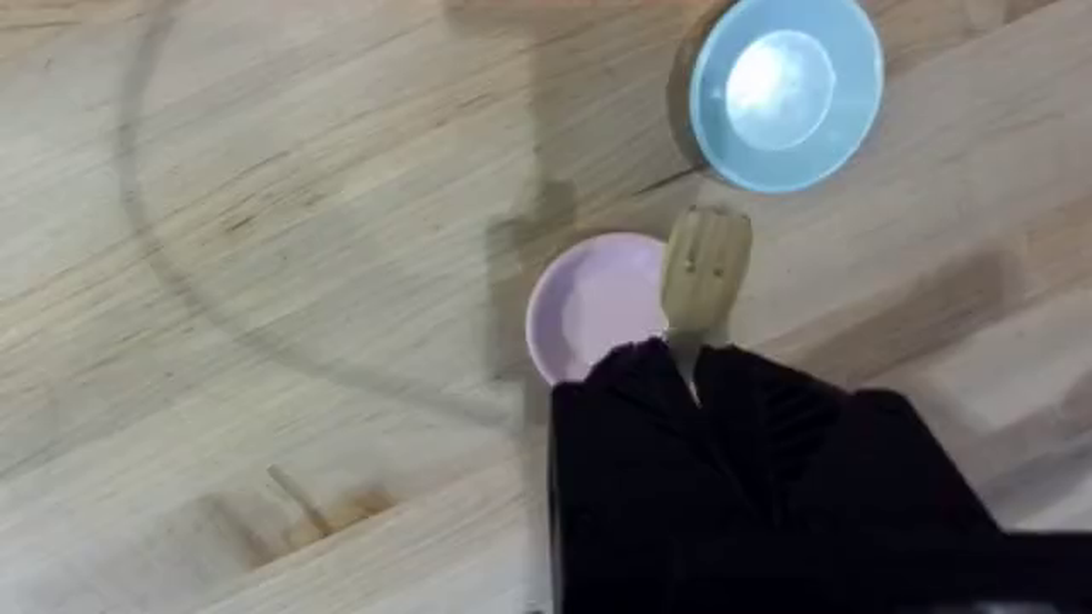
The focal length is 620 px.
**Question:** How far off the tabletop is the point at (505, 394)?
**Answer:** 0.0 in

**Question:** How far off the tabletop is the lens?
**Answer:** 10.0 in

